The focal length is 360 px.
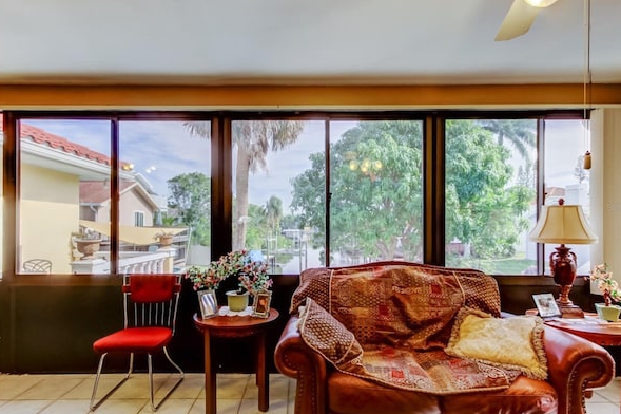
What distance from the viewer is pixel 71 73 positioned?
9.04 feet

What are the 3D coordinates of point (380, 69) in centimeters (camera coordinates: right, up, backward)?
(53, 105, -272)

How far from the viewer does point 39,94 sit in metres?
2.95

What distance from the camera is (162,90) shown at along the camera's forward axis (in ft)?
9.84

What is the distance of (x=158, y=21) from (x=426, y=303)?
2.43 meters

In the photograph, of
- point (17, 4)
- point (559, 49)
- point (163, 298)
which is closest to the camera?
point (17, 4)

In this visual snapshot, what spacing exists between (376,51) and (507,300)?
2286 mm

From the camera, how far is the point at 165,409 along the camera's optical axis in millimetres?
2466

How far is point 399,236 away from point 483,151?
1.03m

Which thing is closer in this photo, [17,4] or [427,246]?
[17,4]

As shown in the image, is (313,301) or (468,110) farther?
(468,110)

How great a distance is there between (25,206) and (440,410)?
3.52 meters

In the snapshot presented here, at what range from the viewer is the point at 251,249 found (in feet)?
10.2

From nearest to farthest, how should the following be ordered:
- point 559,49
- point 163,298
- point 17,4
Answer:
point 17,4 < point 559,49 < point 163,298

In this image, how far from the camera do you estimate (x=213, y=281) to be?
8.53 ft

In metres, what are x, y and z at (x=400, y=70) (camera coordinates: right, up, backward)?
(0.68, 1.04, -2.74)

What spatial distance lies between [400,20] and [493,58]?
917 millimetres

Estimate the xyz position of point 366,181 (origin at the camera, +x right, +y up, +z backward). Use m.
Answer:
(0.49, 0.22, -3.11)

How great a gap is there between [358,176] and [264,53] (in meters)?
1.26

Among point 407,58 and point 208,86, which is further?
point 208,86

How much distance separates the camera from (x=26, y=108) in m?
2.92

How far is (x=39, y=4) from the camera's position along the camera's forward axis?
1.90 meters

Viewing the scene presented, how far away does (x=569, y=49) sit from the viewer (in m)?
2.40
